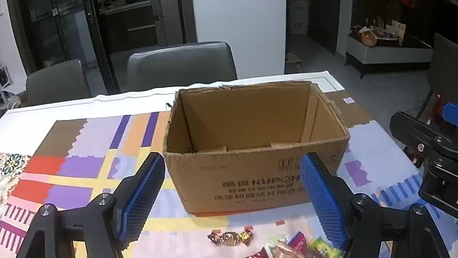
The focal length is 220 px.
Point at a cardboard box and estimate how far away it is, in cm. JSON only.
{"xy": [214, 161], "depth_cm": 24.2}
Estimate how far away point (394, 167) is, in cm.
34.6
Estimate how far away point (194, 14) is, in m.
1.282
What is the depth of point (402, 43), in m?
1.970
